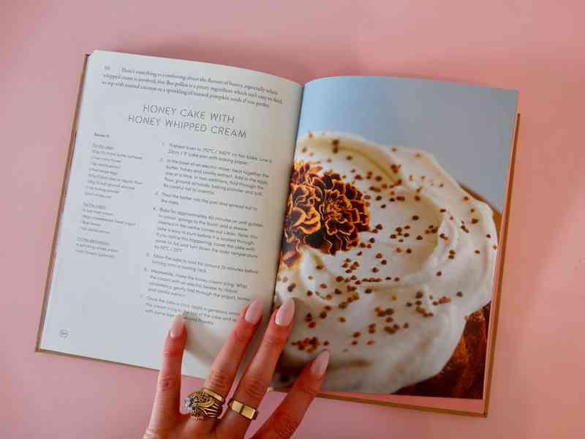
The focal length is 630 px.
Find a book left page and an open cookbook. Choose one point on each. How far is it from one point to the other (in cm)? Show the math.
Book left page: pixel (170, 207), depth: about 50.2 cm
Open cookbook: pixel (285, 222), depth: about 49.9 cm
Difference in the image plane: about 9.3 cm
Depth difference = 50.2 - 49.9 = 0.3 cm
Distance = sqrt(difference in the image plane^2 + depth difference^2) = sqrt(9.3^2 + 0.3^2) = 9.3 cm
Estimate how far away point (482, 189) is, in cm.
48.8
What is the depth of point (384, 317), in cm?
48.9
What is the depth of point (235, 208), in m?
0.492
